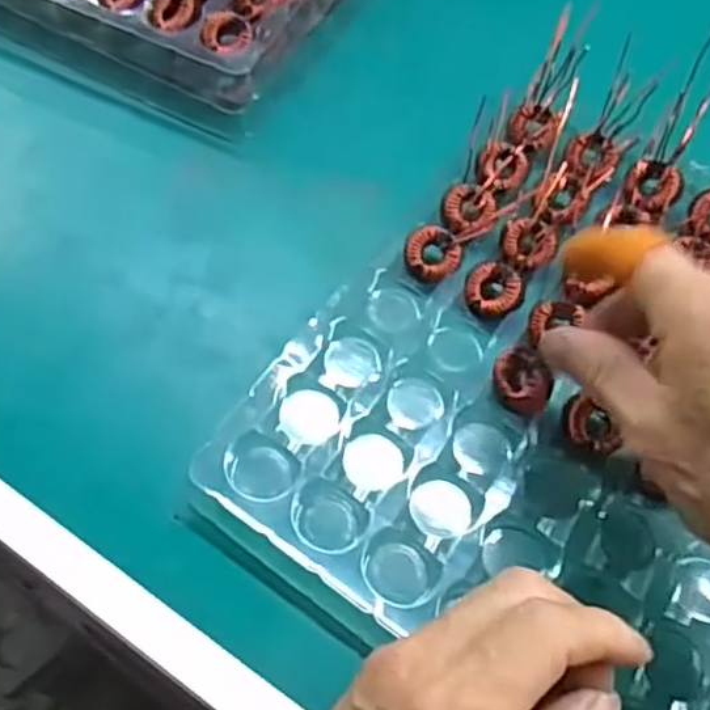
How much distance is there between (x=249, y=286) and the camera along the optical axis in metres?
0.392

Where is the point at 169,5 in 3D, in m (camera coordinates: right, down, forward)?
(-0.100, -0.188, 0.421)

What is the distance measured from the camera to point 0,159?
0.425 metres

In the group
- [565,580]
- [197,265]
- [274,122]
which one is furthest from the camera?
[274,122]

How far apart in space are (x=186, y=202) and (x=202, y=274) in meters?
0.048

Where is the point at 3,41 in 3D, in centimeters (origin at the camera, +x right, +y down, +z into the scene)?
(-21.2, -18.9, 46.4)

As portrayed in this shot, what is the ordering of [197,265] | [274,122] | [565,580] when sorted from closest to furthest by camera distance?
[565,580]
[197,265]
[274,122]

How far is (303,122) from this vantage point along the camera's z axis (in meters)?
0.445

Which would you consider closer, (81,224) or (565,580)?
(565,580)

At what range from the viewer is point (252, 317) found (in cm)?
38.4

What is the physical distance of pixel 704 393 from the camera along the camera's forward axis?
25.1cm

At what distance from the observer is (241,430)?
33.5 cm

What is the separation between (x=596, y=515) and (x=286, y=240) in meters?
0.194

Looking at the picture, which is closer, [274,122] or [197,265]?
[197,265]

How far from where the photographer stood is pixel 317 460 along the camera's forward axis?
0.332 m

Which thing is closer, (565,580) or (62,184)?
(565,580)

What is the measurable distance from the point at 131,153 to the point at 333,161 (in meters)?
0.111

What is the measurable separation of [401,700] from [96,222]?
0.919 feet

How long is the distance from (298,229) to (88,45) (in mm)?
170

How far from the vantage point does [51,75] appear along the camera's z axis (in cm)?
45.2

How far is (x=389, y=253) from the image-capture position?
40.8cm

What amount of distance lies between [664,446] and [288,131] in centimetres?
26.7

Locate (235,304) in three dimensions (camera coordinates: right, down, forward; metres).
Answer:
(-0.059, -0.025, 0.387)
